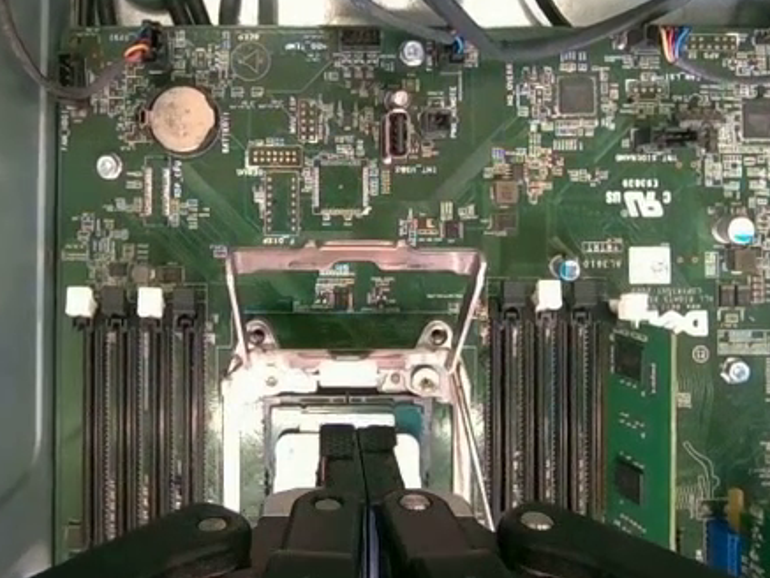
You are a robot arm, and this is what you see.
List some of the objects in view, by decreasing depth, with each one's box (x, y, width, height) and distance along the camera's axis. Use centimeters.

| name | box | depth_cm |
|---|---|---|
| black RAM slot | [181, 319, 25, 185] | 21.4 |
| black RAM slot | [488, 301, 28, 214] | 21.3 |
| black RAM slot | [536, 314, 23, 190] | 21.2 |
| black RAM slot | [553, 312, 23, 196] | 21.2 |
| black RAM slot | [518, 315, 23, 187] | 21.2 |
| black RAM slot | [81, 328, 19, 220] | 21.2 |
| black RAM slot | [566, 317, 26, 198] | 21.2 |
| black RAM slot | [587, 322, 23, 196] | 21.0 |

